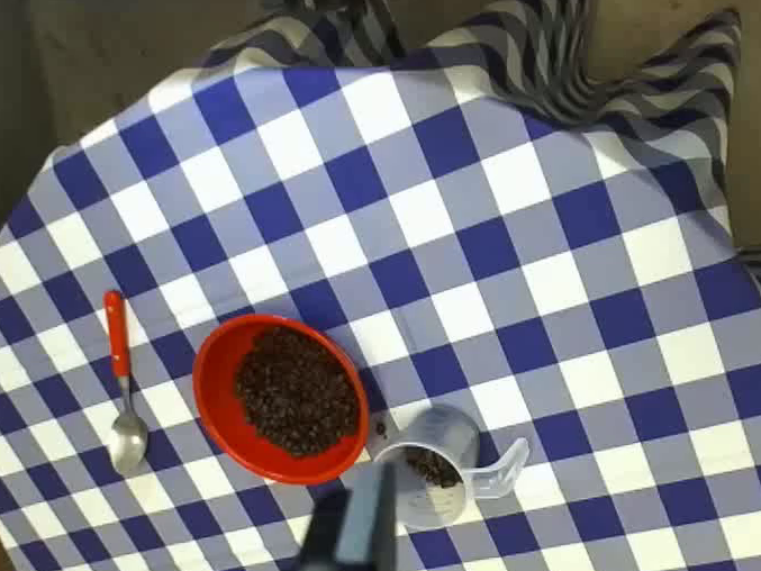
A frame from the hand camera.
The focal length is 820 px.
Operator: Which side of centre would the red handle appear on in a copy of this photo wrongly mirrored left-to-right once, right or left?
Robot: right
Operator: If one sentence says the red handle is not left of centre and another says the red handle is not right of centre, which sentence is correct, the first or the second?
Robot: the second
